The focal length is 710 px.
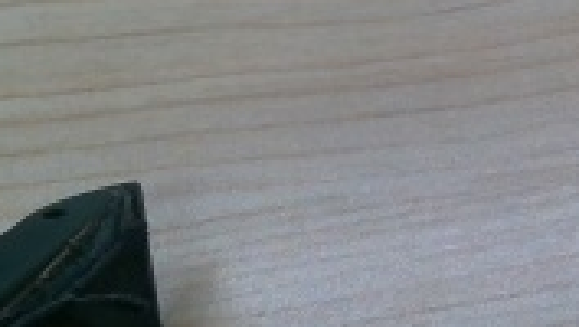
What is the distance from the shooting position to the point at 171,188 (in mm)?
111

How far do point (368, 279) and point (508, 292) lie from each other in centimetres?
2.0

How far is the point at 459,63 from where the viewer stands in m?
0.112

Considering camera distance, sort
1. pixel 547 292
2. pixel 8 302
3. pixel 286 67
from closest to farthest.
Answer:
pixel 8 302
pixel 547 292
pixel 286 67

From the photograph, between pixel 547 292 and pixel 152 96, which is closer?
pixel 547 292

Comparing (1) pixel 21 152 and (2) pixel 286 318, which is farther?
(1) pixel 21 152

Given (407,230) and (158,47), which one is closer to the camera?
(407,230)

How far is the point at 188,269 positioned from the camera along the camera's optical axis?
10.5cm

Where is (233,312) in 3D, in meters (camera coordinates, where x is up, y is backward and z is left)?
(-0.021, -0.101, 0.007)

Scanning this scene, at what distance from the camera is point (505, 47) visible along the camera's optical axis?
0.112 m

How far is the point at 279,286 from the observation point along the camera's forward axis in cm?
10.1

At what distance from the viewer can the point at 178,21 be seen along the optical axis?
126 mm

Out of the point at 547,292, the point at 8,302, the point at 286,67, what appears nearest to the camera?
the point at 8,302

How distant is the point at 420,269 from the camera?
9.8 cm

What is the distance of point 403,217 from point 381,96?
2.1 centimetres

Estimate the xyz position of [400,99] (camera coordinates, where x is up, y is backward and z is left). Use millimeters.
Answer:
(10, -111, -18)

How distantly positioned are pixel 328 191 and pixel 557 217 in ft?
0.111

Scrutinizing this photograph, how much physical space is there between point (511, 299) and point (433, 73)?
0.039 m

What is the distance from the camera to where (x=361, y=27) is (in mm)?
118

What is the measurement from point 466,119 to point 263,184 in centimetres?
3.2

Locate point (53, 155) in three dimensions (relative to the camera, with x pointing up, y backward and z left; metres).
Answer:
(0.001, -0.118, 0.035)

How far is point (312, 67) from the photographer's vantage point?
0.117 metres
